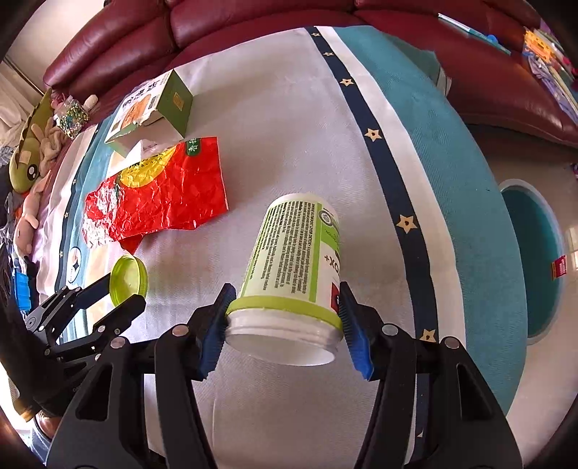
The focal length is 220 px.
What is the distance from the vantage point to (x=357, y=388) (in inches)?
4.93

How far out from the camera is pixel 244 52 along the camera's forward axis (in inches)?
11.49

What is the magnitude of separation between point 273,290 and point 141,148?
21.6cm

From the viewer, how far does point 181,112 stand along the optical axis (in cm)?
23.2

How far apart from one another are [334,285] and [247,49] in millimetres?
414

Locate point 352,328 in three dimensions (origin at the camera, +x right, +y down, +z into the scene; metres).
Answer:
(0.028, 0.040, 0.083)

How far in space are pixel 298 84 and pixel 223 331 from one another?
0.869 feet

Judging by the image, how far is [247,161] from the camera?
0.202 meters

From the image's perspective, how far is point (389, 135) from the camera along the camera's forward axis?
17.9cm

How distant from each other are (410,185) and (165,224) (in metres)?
0.209

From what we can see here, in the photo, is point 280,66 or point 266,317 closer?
point 266,317

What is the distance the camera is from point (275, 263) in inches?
3.92

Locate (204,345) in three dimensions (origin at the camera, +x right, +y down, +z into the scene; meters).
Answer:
(-0.029, 0.041, 0.069)

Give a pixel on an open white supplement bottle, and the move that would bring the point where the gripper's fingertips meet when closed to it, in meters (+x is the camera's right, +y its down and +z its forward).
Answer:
[294, 263], offset (0.003, -0.023, -0.031)

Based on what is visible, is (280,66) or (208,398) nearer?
(208,398)

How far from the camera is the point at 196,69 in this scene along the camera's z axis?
1.010 feet

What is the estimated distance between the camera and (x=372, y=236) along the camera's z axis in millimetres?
157

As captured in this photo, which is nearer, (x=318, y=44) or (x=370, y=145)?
(x=370, y=145)
